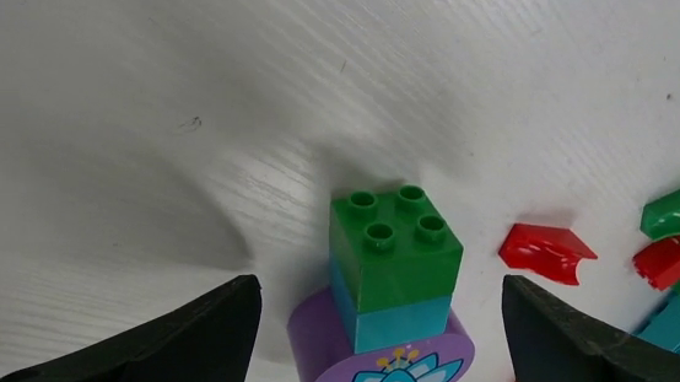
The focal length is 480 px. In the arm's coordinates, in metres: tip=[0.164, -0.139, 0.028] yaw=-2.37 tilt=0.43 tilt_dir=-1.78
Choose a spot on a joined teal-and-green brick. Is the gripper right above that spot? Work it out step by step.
Joined teal-and-green brick: pixel (397, 251)
Going straight down, the gripper lands at: (377, 285)
Error right in the image ~ 0.005 m
Error up in the image ~ 0.018 m
Image right, in the arm's axes = (cos(yaw), sin(yaw)) = (cos(-2.37), sin(-2.37)) = (-0.717, -0.697)
Image up, in the arm's axes = (-sin(yaw), cos(yaw)) = (0.697, -0.717)
Move = error right * image right + error up * image up = 0.005 * (-0.717, -0.697) + 0.018 * (0.697, -0.717) = (0.009, -0.016) m
New position = tip + move = (0.164, -0.139) + (0.009, -0.016) = (0.173, -0.155) m
Length of the move = sqrt(0.009**2 + (-0.016)**2) = 0.018 m
Lined up (within 0.02 m)? 0.018 < 0.02, so yes
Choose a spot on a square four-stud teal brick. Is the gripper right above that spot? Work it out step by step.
Square four-stud teal brick: pixel (399, 324)
Going straight down, the gripper lands at: (377, 285)
Error right in the image ~ 0.004 m
Error up in the image ~ -0.011 m
Image right, in the arm's axes = (cos(yaw), sin(yaw)) = (cos(-2.37), sin(-2.37)) = (-0.717, -0.697)
Image up, in the arm's axes = (-sin(yaw), cos(yaw)) = (0.697, -0.717)
Move = error right * image right + error up * image up = 0.004 * (-0.717, -0.697) + (-0.011) * (0.697, -0.717) = (-0.011, 0.005) m
New position = tip + move = (0.164, -0.139) + (-0.011, 0.005) = (0.153, -0.134) m
Length of the move = sqrt((-0.011)**2 + 0.005**2) = 0.012 m
Lined up (within 0.02 m)? 0.012 < 0.02, so yes
